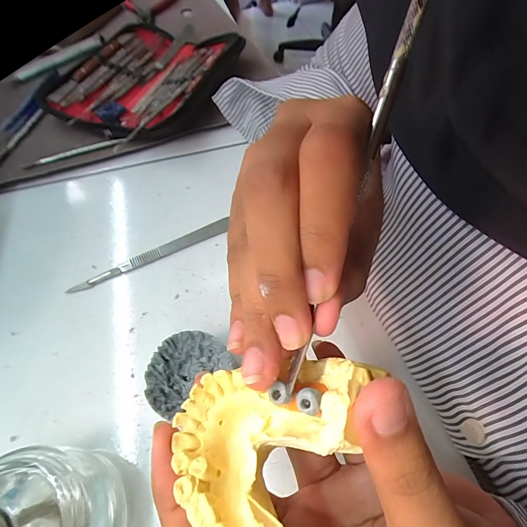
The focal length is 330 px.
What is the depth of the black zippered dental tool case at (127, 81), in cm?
38.7
